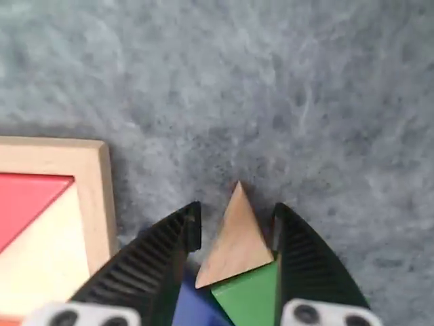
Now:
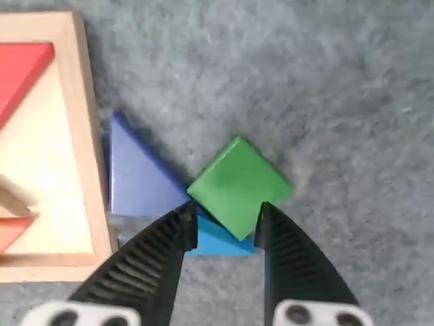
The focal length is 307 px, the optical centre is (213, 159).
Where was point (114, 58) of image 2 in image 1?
[140, 184]
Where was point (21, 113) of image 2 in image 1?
[34, 231]
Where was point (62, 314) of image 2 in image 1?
on the gripper
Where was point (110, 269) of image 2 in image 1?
on the gripper
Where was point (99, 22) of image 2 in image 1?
[127, 151]
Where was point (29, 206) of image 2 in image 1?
hidden
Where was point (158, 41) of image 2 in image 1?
[189, 170]
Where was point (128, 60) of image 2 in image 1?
[155, 186]
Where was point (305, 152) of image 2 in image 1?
hidden
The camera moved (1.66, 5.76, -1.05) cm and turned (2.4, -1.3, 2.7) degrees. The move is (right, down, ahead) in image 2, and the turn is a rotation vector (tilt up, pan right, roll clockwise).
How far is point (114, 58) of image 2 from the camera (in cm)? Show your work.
Same point in image 1: (140, 184)
Lens distortion: small
Corrected for the turn = (140, 184) rotated by (-2.4, 1.3, -2.7) degrees = (149, 200)
Disparity in y = 200 - 58 = 142 px
Pixels from centre = 200 - 159 = 41 px
Depth = (focal length * move down - pixels from centre * move ahead) / disparity = (307 * 5.76 - 41 * (-1.05)) / 142 = (1768.32 - (-43.05)) / 142 = 1811.37 / 142 = 12.8 cm
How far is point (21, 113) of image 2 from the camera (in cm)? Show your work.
Same point in image 1: (34, 231)
Lens distortion: small
Corrected for the turn = (34, 231) rotated by (-2.4, 1.3, -2.7) degrees = (45, 252)
Disparity in y = 252 - 113 = 139 px
Pixels from centre = 252 - 159 = 93 px
Depth = (focal length * move down - pixels from centre * move ahead) / disparity = (307 * 5.76 - 93 * (-1.05)) / 139 = (1768.32 - (-97.65)) / 139 = 1865.97 / 139 = 13.4 cm
